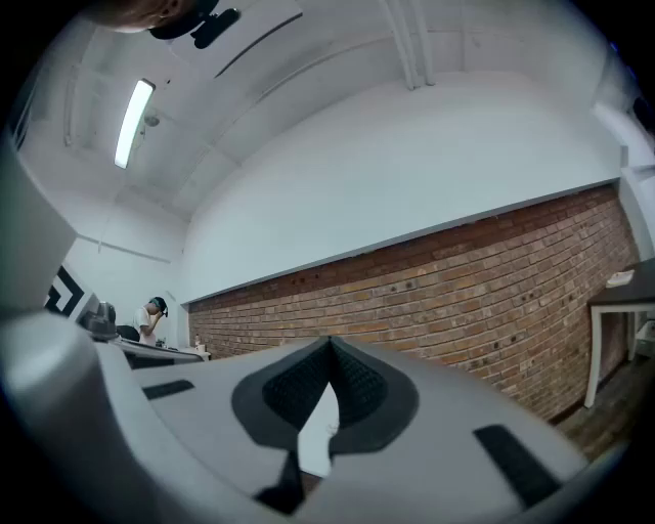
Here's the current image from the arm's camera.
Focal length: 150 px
How much farther from the camera is the spot at (320,253) than the spot at (258,366), in mm? approximately 818mm
depth check: the spot at (256,374) beyond the spot at (433,235)? Write 1 for yes and 0 for no. 0
Please report the distance between the lens and the spot at (337,285). Answer in mm. approximately 945mm
When you look at this photo, can you tell me which of the two, the spot at (194,208) or the spot at (423,132), is positioned farther away from the camera that took it? the spot at (194,208)
